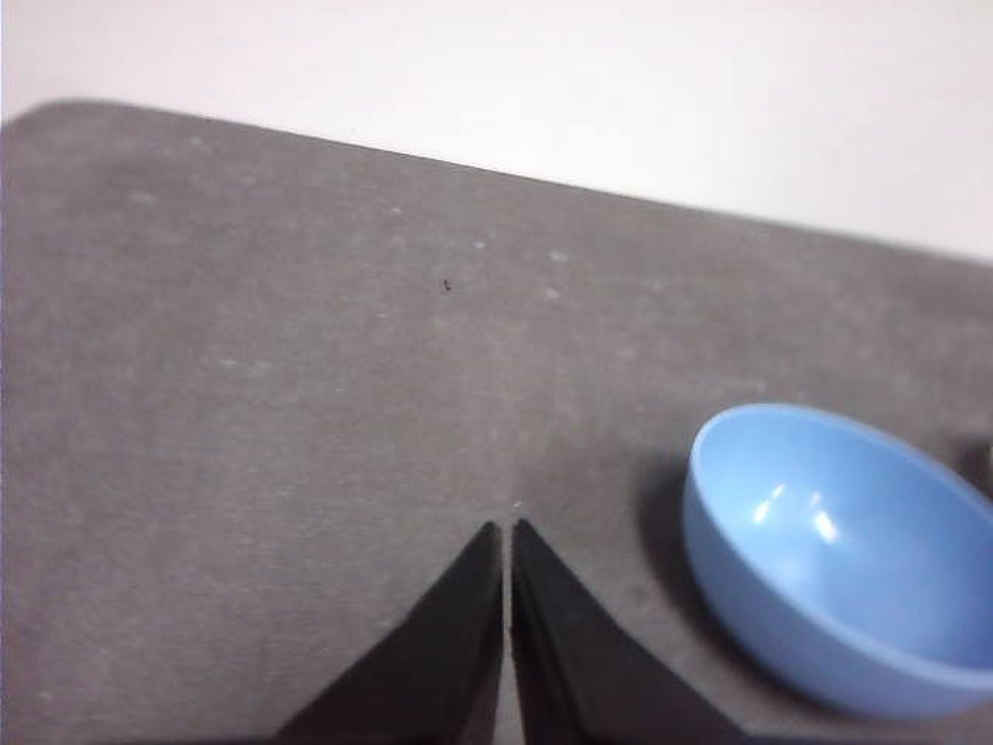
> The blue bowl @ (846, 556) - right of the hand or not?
Yes
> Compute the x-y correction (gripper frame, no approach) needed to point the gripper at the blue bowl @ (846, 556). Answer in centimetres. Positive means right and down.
[14.8, 11.4]
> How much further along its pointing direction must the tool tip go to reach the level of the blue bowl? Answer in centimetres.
15.9
